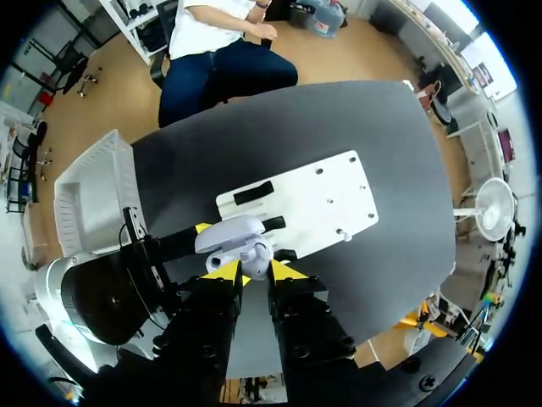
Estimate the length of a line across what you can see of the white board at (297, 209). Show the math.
True size: about 15.8 cm
Opposite edges: (285, 173), (313, 252)
Size in the image = sqrt((313 - 285)^2 + (252 - 173)^2) = 84 px
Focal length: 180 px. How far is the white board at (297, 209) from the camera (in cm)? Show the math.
Distance from the camera = focal length * true size / size in the image = 180 * 15.8 / 84 = 33.9 cm
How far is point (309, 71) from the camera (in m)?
1.143
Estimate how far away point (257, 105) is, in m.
0.344
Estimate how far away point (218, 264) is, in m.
0.124
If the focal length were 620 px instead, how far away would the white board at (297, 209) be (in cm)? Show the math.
Distance from the camera = focal length * true size / size in the image = 620 * 15.8 / 84 = 116.6 cm
